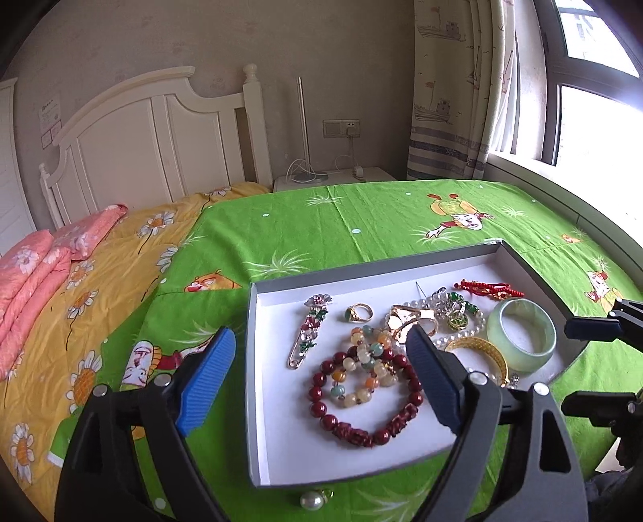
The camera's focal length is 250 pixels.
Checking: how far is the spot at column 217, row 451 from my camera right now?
The spot at column 217, row 451 sits about 12.5 cm away.
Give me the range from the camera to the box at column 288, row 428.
The box at column 288, row 428 sits about 14.0 cm away.
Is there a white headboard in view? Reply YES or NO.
YES
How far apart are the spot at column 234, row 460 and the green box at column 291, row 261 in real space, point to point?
This image doesn't seem to have a green box in it.
